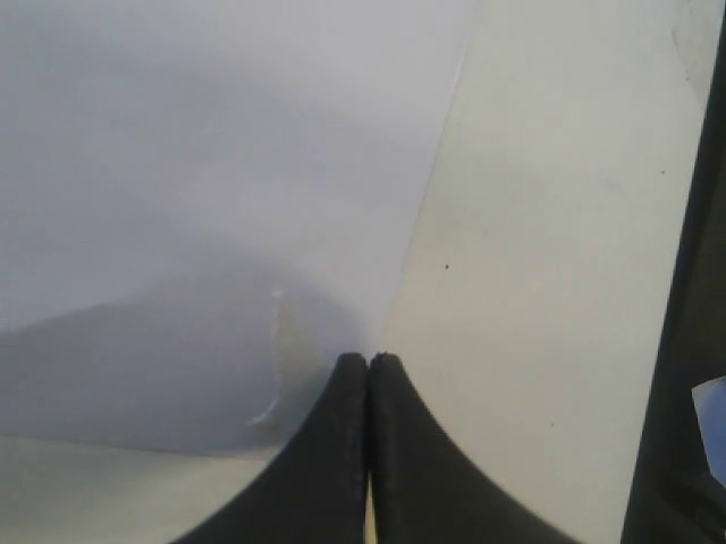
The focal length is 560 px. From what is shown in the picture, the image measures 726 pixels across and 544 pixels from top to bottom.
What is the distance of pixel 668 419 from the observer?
178 millimetres

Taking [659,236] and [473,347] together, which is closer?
[473,347]

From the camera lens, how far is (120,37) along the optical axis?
0.324 feet

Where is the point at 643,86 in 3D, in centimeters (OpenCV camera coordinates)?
(8.3, -4.7, 16.5)

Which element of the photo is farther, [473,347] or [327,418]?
[473,347]

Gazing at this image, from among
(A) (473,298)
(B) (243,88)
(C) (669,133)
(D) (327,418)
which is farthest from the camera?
(C) (669,133)

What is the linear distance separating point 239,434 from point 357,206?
0.053 meters

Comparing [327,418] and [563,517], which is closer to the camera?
[327,418]

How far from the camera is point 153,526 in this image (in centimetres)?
10.6

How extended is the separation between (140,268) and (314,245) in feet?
0.113

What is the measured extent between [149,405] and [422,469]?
2.19 inches

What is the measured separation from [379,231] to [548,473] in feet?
0.281

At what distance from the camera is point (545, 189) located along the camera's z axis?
149 mm

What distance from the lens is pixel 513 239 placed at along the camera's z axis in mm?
145

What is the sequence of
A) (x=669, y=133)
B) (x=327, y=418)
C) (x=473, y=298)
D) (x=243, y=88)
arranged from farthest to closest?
1. (x=669, y=133)
2. (x=473, y=298)
3. (x=243, y=88)
4. (x=327, y=418)

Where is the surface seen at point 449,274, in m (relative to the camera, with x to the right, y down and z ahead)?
(0.021, 0.007, 0.136)

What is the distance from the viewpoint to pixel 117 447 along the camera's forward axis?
0.102 m

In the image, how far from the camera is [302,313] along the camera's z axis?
0.386 feet

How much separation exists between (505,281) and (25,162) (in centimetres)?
10.8

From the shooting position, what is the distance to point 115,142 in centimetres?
9.9

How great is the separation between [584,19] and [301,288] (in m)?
0.108

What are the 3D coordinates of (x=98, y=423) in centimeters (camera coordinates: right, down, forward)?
(-4.7, 3.1, 10.0)

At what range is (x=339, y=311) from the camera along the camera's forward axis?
0.399 ft
